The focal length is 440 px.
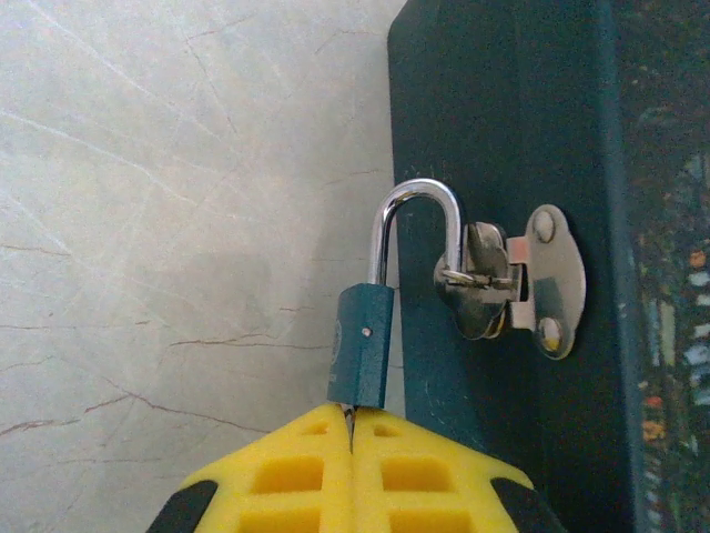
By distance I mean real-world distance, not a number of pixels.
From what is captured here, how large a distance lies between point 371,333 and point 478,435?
0.097ft

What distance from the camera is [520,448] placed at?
0.241ft

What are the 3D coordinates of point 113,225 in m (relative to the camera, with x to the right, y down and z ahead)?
(-0.057, -0.010, 0.105)

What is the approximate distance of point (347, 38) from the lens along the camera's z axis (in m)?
0.13

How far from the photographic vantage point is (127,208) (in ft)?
0.35

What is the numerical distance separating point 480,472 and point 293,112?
9.8 cm

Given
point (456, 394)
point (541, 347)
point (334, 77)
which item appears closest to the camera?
point (541, 347)

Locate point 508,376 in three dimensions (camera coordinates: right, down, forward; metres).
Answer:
(0.028, 0.019, 0.076)

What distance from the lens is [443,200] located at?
0.285ft

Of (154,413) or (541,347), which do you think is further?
(154,413)

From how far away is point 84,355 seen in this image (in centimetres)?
10.2

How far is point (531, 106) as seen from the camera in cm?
6.8

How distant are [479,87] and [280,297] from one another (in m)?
0.07

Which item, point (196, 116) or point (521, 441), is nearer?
point (521, 441)

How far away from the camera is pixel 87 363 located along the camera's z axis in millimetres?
102

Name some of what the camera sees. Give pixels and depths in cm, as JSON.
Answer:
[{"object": "key", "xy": [350, 419], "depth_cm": 8.4}, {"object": "box", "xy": [499, 144], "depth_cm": 7.6}, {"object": "hasp", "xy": [535, 283], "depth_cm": 6.9}]

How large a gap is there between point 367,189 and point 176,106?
0.180 feet

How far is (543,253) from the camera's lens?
67mm
